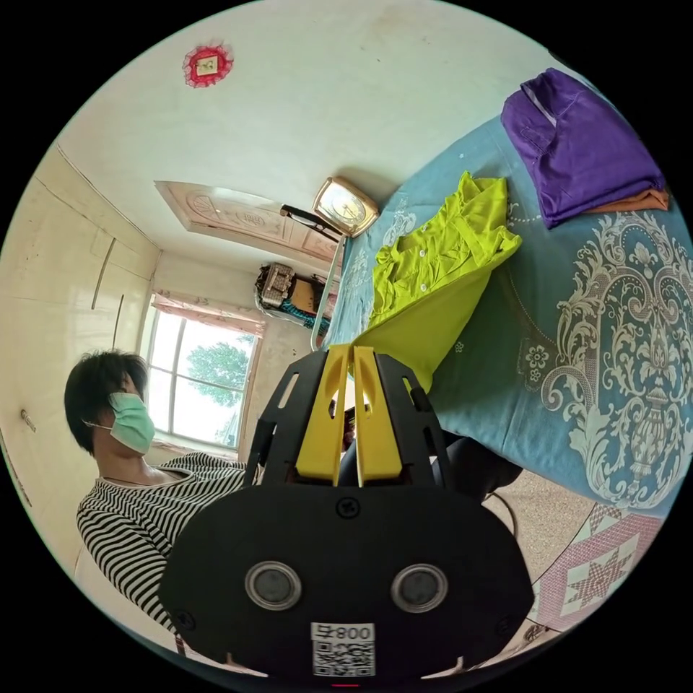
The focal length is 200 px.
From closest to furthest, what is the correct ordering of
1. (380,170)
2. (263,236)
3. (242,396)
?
(380,170)
(263,236)
(242,396)

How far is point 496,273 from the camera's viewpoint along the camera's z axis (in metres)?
0.40

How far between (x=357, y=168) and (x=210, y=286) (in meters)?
3.54

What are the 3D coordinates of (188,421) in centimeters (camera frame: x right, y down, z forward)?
(-355.5, 155.7, 347.6)

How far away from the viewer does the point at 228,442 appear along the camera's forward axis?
3.80m

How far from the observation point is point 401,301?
2.533 ft

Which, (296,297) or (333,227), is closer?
(333,227)

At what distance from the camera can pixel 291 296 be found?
3.08m

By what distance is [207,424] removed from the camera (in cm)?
363.5

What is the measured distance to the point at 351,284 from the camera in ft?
4.40

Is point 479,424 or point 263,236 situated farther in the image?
point 263,236

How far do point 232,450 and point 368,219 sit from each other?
4.81 meters

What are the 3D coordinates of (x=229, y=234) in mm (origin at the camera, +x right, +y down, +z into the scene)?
(-1637, -1597, 2217)

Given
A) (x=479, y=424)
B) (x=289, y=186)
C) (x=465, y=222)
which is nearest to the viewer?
(x=479, y=424)

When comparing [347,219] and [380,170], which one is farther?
[347,219]

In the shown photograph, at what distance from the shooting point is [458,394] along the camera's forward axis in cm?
43.4

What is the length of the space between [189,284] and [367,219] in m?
3.67

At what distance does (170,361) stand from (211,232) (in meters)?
2.86

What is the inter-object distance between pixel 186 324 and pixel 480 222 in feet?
15.25

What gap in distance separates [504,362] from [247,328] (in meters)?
3.93

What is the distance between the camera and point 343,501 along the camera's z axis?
0.05 m

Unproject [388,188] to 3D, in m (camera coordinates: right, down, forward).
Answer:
(0.247, -1.026, 1.026)

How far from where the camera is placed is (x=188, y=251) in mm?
2730
